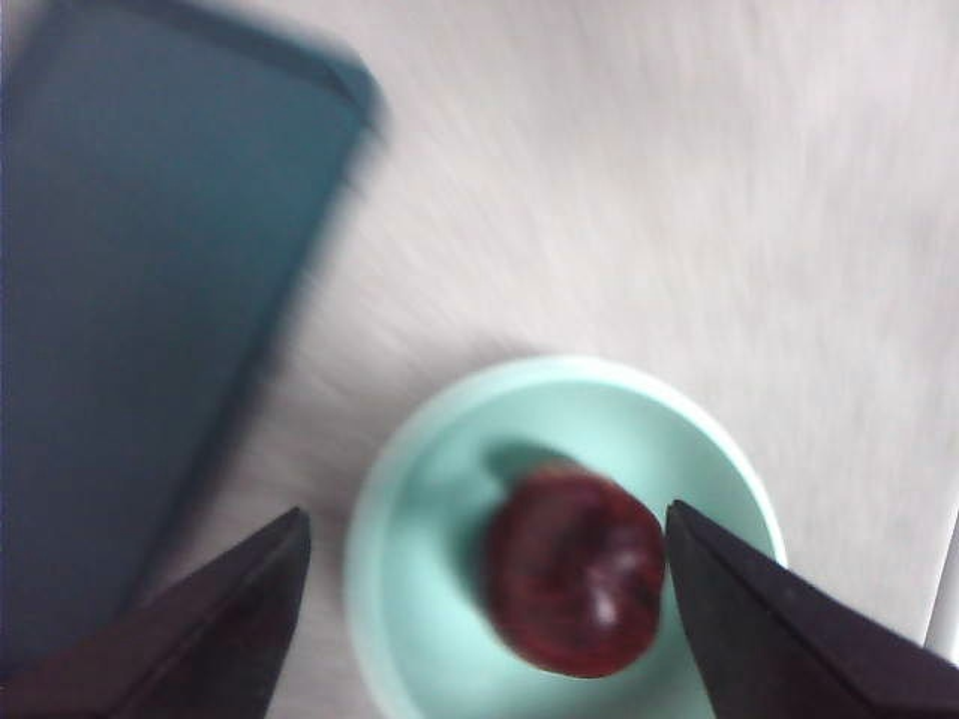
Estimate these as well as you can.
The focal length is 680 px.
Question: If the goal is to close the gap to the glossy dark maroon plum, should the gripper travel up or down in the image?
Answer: down

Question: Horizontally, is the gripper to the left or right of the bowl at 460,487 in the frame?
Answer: right

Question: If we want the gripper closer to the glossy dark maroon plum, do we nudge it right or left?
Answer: right

